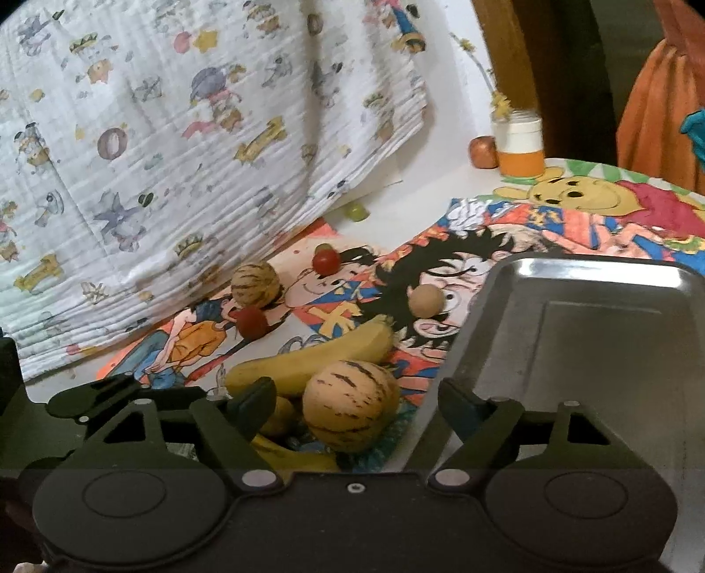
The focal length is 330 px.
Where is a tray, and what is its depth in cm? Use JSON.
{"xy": [595, 353], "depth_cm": 17.2}
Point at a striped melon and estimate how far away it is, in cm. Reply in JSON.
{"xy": [350, 403], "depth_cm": 15.6}
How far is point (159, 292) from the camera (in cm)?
32.8
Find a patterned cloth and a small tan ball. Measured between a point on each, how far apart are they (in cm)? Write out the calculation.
Patterned cloth: at (176, 154), depth ≈ 28.6 cm
Small tan ball: at (425, 300), depth ≈ 24.9 cm
Gap across the image ≈ 28.9 cm
Depth gap = 28.6 − 24.9 = 3.7 cm
Distance = √(gap across the image² + depth gap²) = √(28.9² + 3.7²) = 29.1 cm
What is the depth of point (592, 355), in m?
0.172
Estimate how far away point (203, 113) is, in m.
0.283
